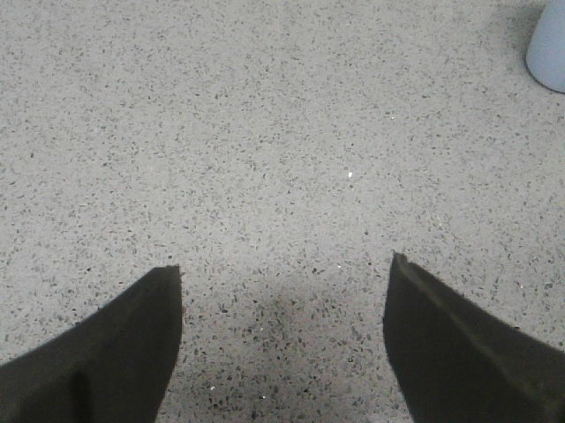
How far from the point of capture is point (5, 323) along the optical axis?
0.238 metres

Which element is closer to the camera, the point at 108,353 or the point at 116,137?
the point at 108,353

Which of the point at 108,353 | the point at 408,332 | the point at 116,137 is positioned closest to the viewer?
the point at 108,353

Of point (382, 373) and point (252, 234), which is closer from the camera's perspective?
point (382, 373)

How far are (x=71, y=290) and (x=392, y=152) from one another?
0.215m

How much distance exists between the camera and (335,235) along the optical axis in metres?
0.266

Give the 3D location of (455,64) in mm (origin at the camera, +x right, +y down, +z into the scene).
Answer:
(130, -96, 330)

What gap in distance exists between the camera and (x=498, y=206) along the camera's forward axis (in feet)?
0.913

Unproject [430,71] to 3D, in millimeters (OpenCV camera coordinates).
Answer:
(110, -90, 326)

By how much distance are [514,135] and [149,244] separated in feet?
0.834

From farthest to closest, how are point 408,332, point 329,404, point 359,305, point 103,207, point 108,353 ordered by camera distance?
point 103,207 → point 359,305 → point 329,404 → point 408,332 → point 108,353

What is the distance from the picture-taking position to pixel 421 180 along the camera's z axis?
285 mm

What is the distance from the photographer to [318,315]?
245 mm

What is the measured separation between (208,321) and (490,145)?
0.218 m

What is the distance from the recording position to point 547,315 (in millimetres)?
249

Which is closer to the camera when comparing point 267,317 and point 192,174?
point 267,317

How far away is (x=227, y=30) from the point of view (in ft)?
1.112

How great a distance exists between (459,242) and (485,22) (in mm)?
195

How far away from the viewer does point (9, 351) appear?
0.232 m

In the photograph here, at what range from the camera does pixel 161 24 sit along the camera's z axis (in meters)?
0.340

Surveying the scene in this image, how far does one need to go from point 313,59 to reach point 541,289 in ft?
0.708

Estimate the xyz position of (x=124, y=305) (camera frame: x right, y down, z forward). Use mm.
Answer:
(-33, 24, 90)

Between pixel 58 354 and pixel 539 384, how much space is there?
0.246ft
